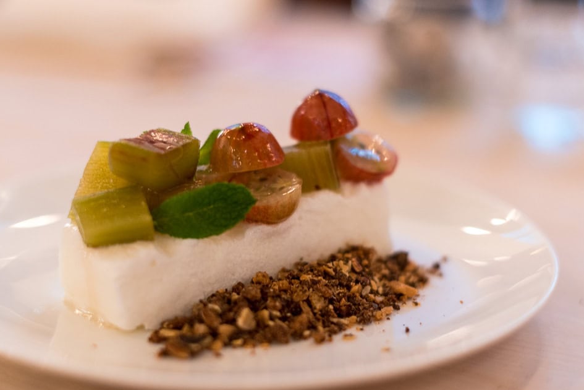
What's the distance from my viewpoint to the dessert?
Roughly 32.1 centimetres from the viewpoint.
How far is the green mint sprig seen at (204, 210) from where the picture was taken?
31.9 centimetres from the camera.
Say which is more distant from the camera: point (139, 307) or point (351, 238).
Point (351, 238) is more distant.
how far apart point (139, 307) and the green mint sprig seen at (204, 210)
3.3 centimetres or so.
